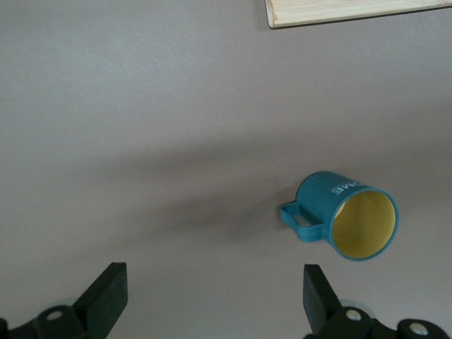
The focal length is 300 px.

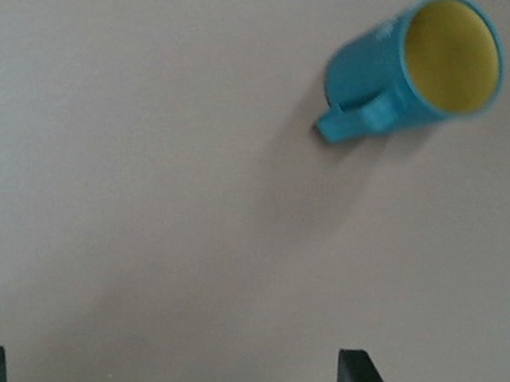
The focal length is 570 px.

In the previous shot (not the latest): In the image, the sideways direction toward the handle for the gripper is right.
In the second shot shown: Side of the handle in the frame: right.
